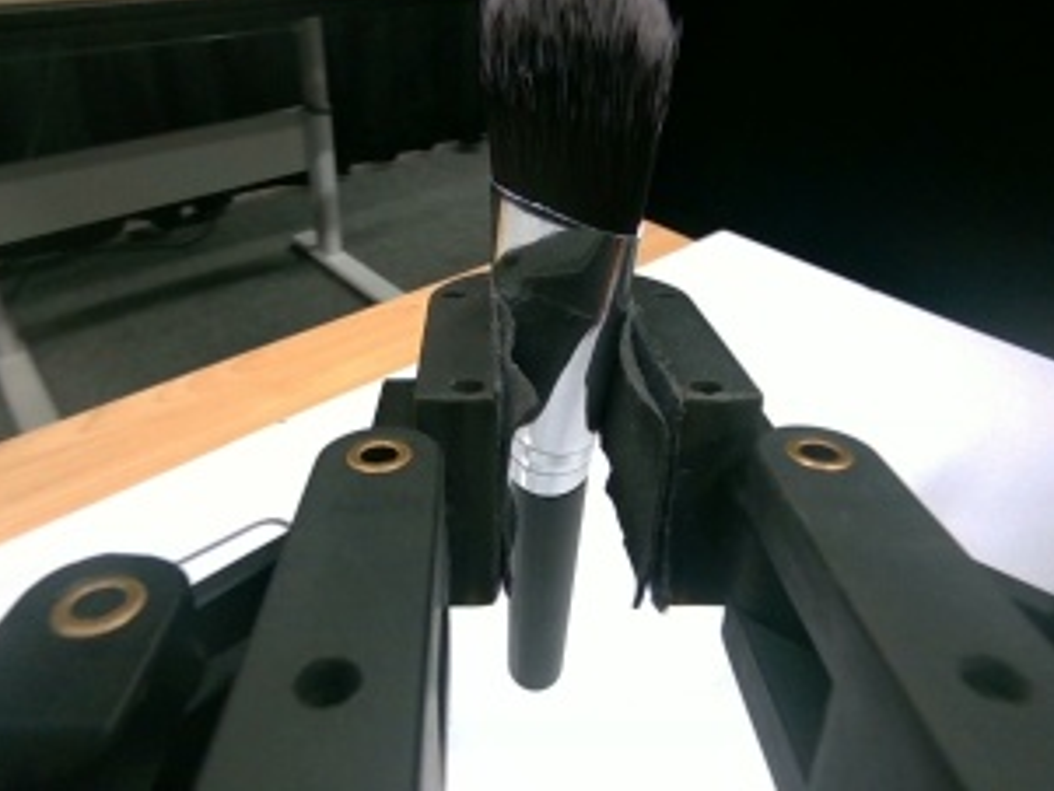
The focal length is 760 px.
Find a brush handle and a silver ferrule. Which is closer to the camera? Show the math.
Brush handle: at (548, 516), depth ≈ 11.0 cm
Silver ferrule: at (558, 260), depth ≈ 8.8 cm
Comparison: 8.8 < 11.0
Closer: silver ferrule
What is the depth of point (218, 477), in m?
0.365
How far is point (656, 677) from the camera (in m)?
0.285
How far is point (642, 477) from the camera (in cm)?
9.1
